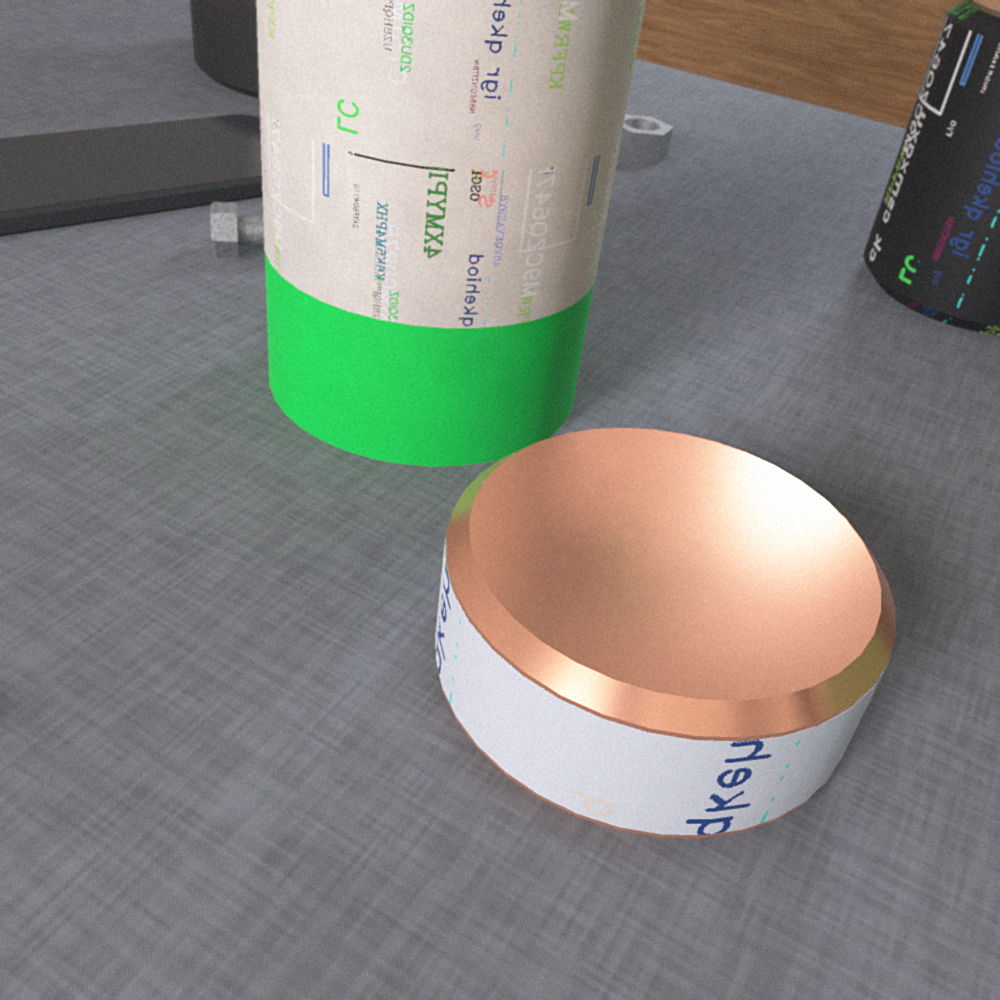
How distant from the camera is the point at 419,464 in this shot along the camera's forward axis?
260 mm

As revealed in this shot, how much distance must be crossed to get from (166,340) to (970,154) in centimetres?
26.1

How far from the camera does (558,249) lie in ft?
0.777

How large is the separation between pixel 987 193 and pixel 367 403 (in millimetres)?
221

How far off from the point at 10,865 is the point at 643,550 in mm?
118

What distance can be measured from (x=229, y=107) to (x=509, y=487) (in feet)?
1.124

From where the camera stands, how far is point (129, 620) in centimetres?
20.7

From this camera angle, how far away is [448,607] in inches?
7.29

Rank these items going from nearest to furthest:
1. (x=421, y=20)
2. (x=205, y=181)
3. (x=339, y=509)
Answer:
(x=421, y=20) → (x=339, y=509) → (x=205, y=181)

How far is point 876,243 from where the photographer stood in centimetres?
37.6

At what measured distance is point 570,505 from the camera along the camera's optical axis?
0.196m

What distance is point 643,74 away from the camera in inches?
23.19

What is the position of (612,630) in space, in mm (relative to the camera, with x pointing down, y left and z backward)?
(22, -19, -170)

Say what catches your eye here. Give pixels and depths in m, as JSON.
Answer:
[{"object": "nut", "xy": [644, 140], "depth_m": 0.459}]

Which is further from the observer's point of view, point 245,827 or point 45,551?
point 45,551

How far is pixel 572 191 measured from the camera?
229mm

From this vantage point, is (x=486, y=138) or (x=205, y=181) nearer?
(x=486, y=138)

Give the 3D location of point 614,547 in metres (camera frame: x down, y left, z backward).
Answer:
(0.009, -0.021, -0.187)
